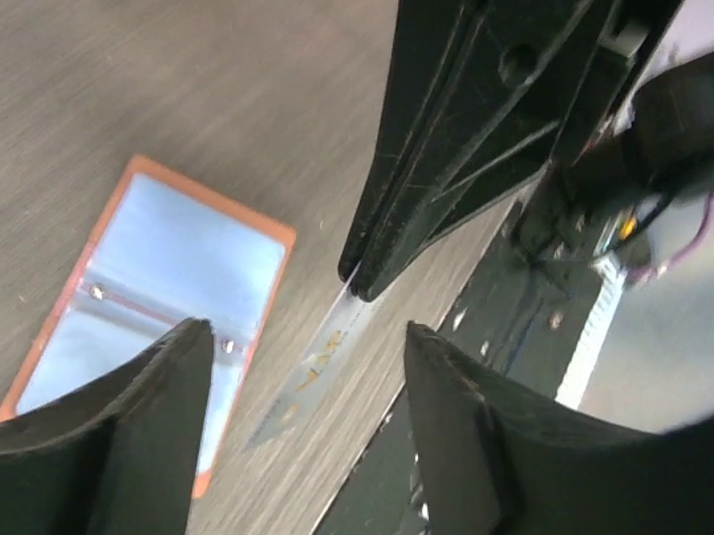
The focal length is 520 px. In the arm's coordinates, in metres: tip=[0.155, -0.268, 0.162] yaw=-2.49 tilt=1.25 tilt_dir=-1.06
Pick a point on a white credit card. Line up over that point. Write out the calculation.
White credit card: at (327, 337)
Where the gripper would land: (198, 388)
Error right in the picture ≈ 0.020 m
Error up in the picture ≈ 0.006 m
Picture right, in the arm's axes = (cos(yaw), sin(yaw)) = (cos(-2.49), sin(-2.49)) = (-0.795, -0.606)
Picture up, in the arm's axes = (-sin(yaw), cos(yaw)) = (0.606, -0.795)
Move = error right × picture right + error up × picture up = 0.020 × (-0.795, -0.606) + 0.006 × (0.606, -0.795) = (-0.012, -0.017) m
Goal = tip + move = (0.155, -0.268) + (-0.012, -0.017) = (0.143, -0.285) m
Length of the move = √((-0.012)² + (-0.017)²) = 0.021 m
Lined up before the move (within 0.02 m)? 0.021 ≥ 0.02, so no
